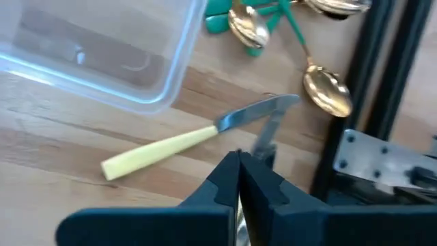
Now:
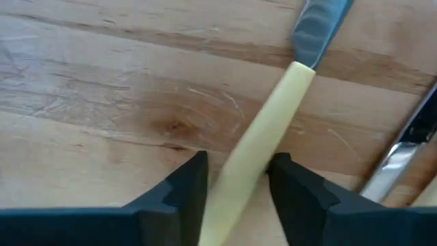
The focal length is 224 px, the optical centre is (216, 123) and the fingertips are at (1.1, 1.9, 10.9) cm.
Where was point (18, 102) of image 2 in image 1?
[21, 158]
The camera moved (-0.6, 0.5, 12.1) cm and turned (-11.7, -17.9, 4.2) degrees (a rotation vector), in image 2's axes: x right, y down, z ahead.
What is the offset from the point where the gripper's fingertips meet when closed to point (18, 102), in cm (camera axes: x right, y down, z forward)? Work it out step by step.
In image 1: (21, 158)
Lens distortion: small
Corrected for the turn = (21, 158) rotated by (11.7, 17.9, -4.2) degrees = (123, 119)
Parallax in x = 123 − 18 = 105 px
Pixels from centre = 123 − 216 = -93 px
Depth = (focal length × move right − pixels from centre × move ahead) ÷ parallax = (224 × (-0.6) − (-93) × 12.1) ÷ 105 = (-134.4 − (-1125.3)) ÷ 105 = 990.9 ÷ 105 = 9.4 cm
Right of the camera = (x − centre x) × depth ÷ focal length = (18 − 216) × 9.4 ÷ 224 = -8.3 cm
Down from the camera = (y − centre y) × depth ÷ focal length = (102 − 123) × 9.4 ÷ 224 = -0.9 cm
Offset = (right, down, depth) − fingertips = (-8.3, -0.9, 9.4) − (1.1, 1.9, 10.9) = (-9.4, -2.8, -1.5) cm
If I closed now, would that point be between the fingertips? no
